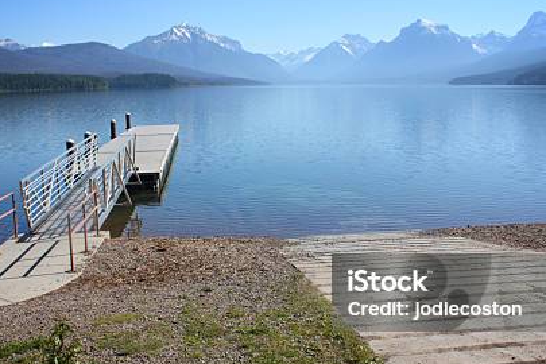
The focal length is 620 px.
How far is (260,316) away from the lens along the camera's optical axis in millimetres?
8314

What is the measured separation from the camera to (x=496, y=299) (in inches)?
339

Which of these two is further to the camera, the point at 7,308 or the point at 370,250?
the point at 370,250

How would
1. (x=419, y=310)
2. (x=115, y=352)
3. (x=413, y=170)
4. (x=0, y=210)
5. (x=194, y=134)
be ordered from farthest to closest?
(x=194, y=134)
(x=413, y=170)
(x=0, y=210)
(x=419, y=310)
(x=115, y=352)

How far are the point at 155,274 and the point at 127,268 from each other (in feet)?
2.33

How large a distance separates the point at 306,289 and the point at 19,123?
5810 cm

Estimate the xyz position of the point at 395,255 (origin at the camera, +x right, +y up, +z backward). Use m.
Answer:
(2.27, -1.36, -11.55)

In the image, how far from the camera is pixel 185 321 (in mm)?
8117

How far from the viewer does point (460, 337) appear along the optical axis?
734cm

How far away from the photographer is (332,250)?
12615 millimetres

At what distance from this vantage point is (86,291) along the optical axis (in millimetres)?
9925

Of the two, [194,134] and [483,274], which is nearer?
[483,274]

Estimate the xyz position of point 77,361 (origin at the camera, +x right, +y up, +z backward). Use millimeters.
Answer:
(-2065, -1902, -6477)

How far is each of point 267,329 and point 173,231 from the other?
12.2 meters

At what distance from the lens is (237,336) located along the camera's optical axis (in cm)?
754

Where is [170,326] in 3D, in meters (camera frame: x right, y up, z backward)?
(-1.32, -1.86, -7.91)

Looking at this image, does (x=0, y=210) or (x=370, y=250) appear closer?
(x=370, y=250)

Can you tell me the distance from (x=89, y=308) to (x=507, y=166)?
28279mm

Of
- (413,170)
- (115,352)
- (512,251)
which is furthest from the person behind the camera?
(413,170)

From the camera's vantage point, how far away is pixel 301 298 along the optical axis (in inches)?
357

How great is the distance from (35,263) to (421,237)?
27.0 ft

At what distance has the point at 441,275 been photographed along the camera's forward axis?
32.7ft

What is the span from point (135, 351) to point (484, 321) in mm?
4312
